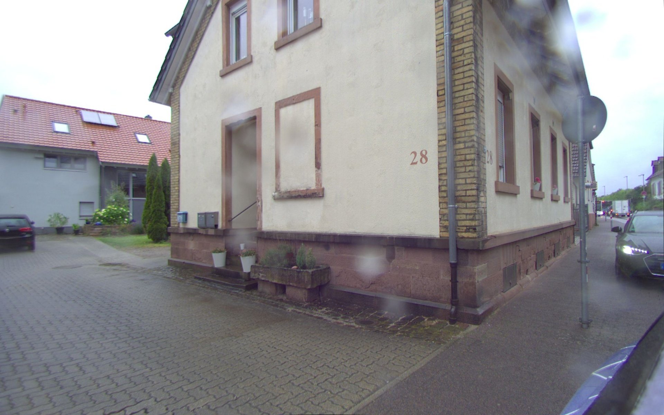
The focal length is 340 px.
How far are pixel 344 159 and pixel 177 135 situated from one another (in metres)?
6.52

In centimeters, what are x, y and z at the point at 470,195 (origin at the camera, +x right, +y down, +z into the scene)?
(197, -11, 474)

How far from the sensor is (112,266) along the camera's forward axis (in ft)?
35.8

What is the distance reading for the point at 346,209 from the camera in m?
6.22

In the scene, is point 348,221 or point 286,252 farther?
point 286,252

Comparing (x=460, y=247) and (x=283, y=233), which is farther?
(x=283, y=233)

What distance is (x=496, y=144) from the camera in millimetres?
5566

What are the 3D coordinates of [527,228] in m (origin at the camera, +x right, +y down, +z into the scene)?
(4.06, 0.48, 6.96)

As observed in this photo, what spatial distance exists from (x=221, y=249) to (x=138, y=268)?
373 centimetres

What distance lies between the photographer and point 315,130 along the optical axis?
6718mm

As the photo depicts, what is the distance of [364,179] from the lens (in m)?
5.96

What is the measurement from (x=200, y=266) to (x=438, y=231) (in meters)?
6.88

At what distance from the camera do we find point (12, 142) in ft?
71.1

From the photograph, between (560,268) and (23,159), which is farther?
(23,159)

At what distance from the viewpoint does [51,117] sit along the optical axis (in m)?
26.0

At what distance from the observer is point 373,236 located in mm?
5672

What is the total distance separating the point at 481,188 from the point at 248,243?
20.0ft

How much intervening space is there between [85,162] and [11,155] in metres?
3.97

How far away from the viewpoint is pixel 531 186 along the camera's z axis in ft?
24.7

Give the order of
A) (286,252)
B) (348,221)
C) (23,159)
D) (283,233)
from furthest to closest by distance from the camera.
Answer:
(23,159) > (283,233) > (286,252) > (348,221)

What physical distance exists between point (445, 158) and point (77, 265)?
11.5 metres

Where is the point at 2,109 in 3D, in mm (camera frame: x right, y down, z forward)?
(-22966, -6425, 24284)

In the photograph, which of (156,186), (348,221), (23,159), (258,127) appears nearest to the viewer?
(348,221)
